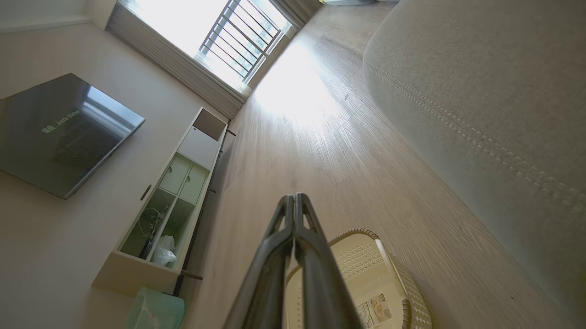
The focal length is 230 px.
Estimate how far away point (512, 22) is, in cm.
18.4
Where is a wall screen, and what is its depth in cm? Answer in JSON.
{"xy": [59, 132], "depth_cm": 155.2}
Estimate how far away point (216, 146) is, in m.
2.175
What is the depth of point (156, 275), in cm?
117.2
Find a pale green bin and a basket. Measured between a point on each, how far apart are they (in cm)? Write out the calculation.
Pale green bin: at (153, 312), depth ≈ 115.0 cm
Basket: at (403, 292), depth ≈ 33.4 cm
Difference across the image ≈ 106.1 cm
Depth difference = 115.0 − 33.4 = 81.6 cm
Straight-line distance = √(difference across the image² + depth difference²) = √(106.1² + 81.6²) = 133.8 cm
